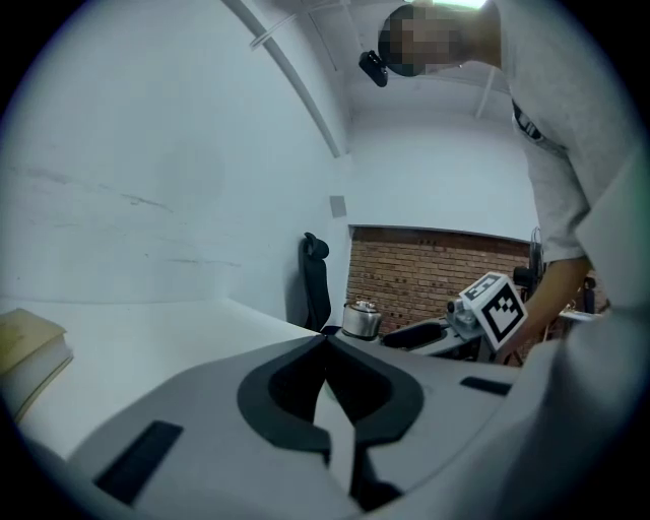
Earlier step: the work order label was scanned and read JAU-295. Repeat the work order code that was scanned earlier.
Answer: JAU-295
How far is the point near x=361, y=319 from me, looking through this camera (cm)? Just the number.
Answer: 19
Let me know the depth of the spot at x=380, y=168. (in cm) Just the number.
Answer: 150
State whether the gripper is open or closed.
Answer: The gripper looks closed or nearly so, with its jaws meeting at the tip.
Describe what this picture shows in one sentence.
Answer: A fisheye wrist-camera view shows gripper jaws over a pale surface, with a book on the left, a shiny metal pot near the center, a person on the right by a cube with black-and-white markers, and a brick wall behind.
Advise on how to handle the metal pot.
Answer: Keep it upright and grip it gently but firmly, in case it is hot or has liquid inside.
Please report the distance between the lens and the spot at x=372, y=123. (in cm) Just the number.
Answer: 159
